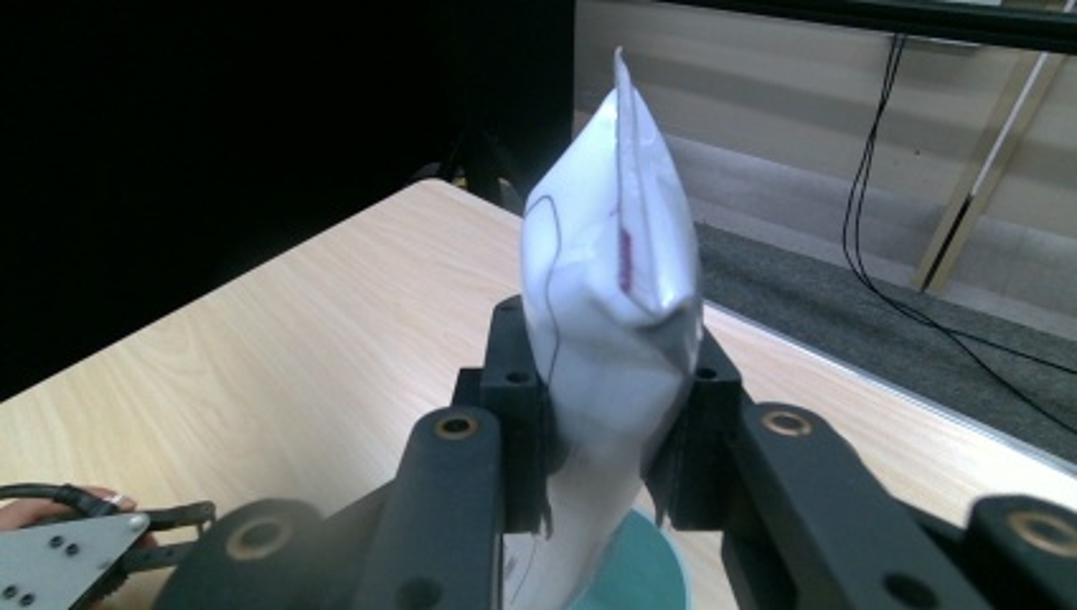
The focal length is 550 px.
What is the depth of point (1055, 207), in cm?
113.9
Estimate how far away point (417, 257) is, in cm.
59.7
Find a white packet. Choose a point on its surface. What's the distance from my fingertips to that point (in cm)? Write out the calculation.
Where the fingertips would meet: pixel (581, 336), depth: about 11.2 cm
White packet: pixel (608, 242), depth: about 7.0 cm
Forward = object depth - fingertip depth = 7.0 - 11.2 = -4.2 cm
Right of the fingertips: about 0.0 cm
Down from the fingertips: about -1.4 cm
Total distance = sqrt(forward^2 + right^2 + down^2) = sqrt((-4.2)^2 + 0.0^2 + (-1.4)^2) = 4.4 cm
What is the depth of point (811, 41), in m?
1.251
